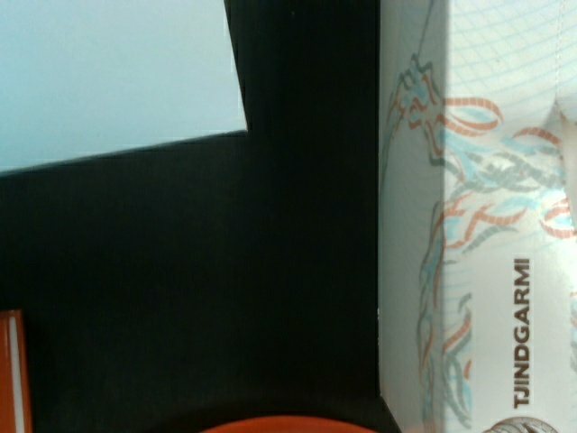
Which is nearer to us in this shot, the white box at [477, 225] or the white book at [118, 82]?
Answer:
the white box
How far off is the spot at pixel [2, 179] from whoever took this picture?
Answer:
22.8 cm
Distance of the spot at pixel [382, 196] from the lens?
Answer:
21.8 cm
Is the red book at [10, 369] nearer than 17 cm to the camera or not?
Answer:
no
From the camera, how far is the spot at pixel [41, 300]?
Answer:
22.8 cm
When you look at this picture and think about how far things are from the camera, which would you say is nearer, the spot at pixel [318, 161] or the spot at pixel [528, 191]?
Answer:
the spot at pixel [528, 191]
How far is the spot at pixel [194, 373] from me, looking through this camera?
Answer:
22.7 cm
How far away from the viewer does the spot at pixel [296, 87] sit?
Answer:
22.7 cm
